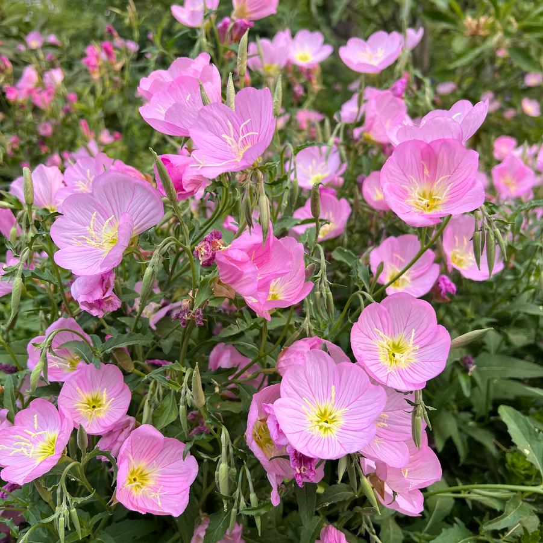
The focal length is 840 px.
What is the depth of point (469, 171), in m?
0.39
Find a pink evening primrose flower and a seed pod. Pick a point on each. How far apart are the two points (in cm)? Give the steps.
Pink evening primrose flower: pixel (103, 222), depth: about 40.2 cm
Seed pod: pixel (231, 93), depth: about 39.1 cm
Difference in the image plane: about 8.5 cm
Depth difference = 40.2 - 39.1 = 1.1 cm
Distance = sqrt(difference in the image plane^2 + depth difference^2) = sqrt(8.5^2 + 1.1^2) = 8.6 cm
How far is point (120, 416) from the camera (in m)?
0.40
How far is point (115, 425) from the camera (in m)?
0.40
